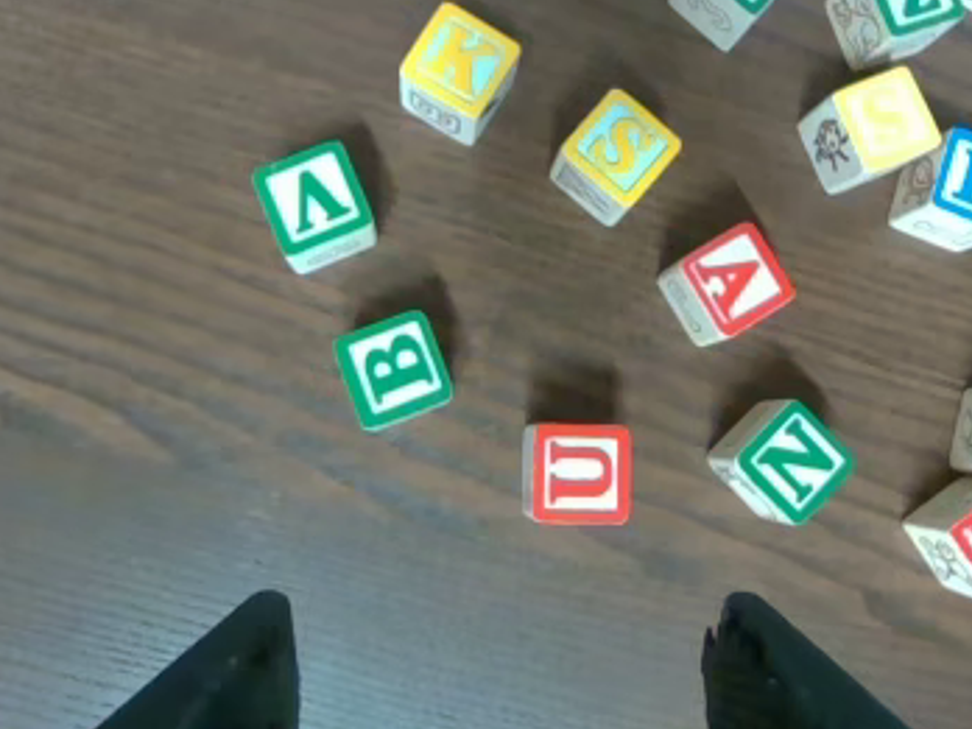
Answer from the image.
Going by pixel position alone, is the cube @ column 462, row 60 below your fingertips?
no

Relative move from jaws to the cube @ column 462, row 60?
left 1.1 cm, up 2.0 cm, forward 23.1 cm

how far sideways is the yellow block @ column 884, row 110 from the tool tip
right 13.1 cm

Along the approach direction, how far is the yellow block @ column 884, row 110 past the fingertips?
23.4 cm

